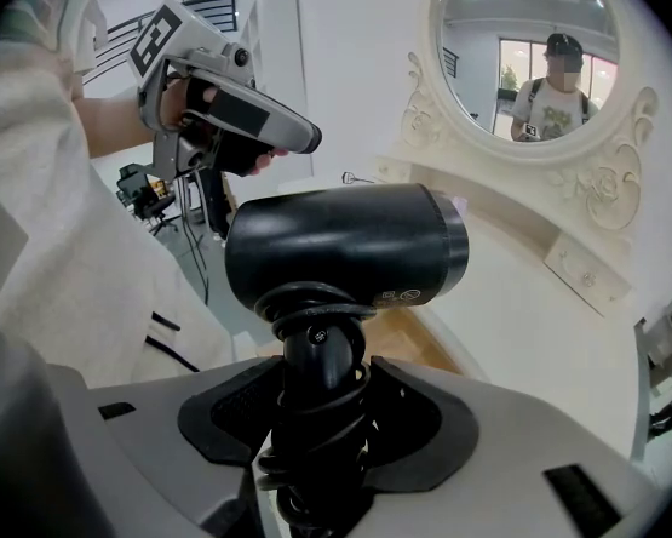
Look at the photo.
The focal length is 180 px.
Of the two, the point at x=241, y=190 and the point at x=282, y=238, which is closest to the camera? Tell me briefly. The point at x=282, y=238, by the look of it.
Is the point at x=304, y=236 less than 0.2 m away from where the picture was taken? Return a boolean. true
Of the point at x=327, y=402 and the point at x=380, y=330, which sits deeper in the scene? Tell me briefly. The point at x=380, y=330 is farther.
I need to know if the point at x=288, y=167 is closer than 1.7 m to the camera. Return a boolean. true
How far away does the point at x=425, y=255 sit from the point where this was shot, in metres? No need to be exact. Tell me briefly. About 0.09 m.
